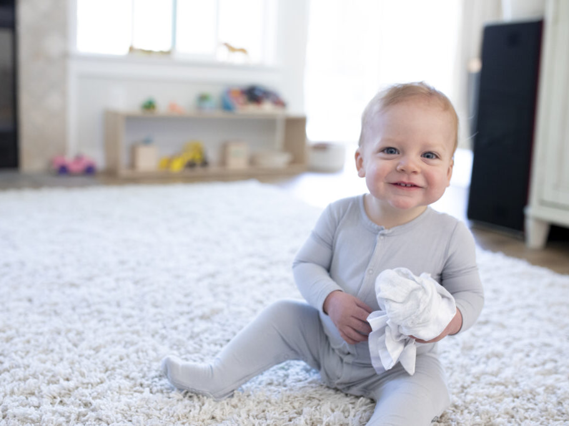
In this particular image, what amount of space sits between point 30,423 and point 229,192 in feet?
6.72

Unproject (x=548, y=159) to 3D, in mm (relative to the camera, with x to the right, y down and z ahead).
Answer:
(905, -182, 1994)

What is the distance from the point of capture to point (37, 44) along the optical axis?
3.38 metres

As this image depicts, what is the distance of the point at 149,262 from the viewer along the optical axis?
1.67 meters

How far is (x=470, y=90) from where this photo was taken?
15.1 ft

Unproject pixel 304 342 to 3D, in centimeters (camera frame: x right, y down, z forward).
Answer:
(3, 22, 99)

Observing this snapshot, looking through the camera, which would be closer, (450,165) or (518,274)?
(450,165)

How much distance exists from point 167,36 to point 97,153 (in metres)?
0.88

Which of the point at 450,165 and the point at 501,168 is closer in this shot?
the point at 450,165

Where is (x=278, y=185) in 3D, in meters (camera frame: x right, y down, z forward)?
(-0.03, -0.15, 3.29)

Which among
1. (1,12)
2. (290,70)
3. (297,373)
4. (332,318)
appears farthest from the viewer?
(290,70)

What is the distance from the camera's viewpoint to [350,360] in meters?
0.94

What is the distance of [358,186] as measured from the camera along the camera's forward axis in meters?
3.39

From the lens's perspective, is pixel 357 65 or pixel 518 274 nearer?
pixel 518 274

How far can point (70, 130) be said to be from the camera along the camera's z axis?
355 centimetres

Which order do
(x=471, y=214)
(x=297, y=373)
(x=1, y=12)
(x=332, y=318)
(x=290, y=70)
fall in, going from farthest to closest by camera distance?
(x=290, y=70)
(x=1, y=12)
(x=471, y=214)
(x=297, y=373)
(x=332, y=318)

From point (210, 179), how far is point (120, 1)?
4.24 feet

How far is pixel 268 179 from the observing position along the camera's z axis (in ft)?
11.6

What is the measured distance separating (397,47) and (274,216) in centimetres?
308

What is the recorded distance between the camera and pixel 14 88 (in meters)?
3.37

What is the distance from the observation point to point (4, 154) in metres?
3.40

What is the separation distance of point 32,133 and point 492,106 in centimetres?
258

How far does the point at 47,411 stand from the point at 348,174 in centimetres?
314
